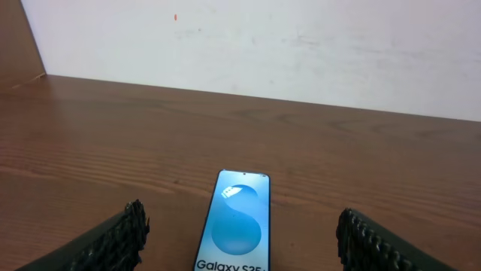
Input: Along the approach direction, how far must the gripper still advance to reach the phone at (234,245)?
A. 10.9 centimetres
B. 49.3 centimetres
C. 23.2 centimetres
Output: A.
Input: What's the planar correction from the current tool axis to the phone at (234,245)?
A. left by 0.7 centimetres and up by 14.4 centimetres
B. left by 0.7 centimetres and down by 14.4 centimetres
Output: B.
